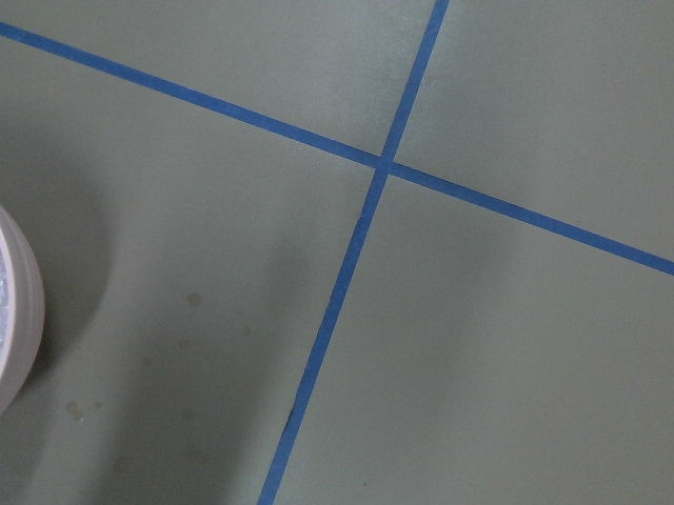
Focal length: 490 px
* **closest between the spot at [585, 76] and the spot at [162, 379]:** the spot at [162, 379]
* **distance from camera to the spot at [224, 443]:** 33 centimeters
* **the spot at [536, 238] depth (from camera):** 37 centimeters
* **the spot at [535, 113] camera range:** 38 centimeters
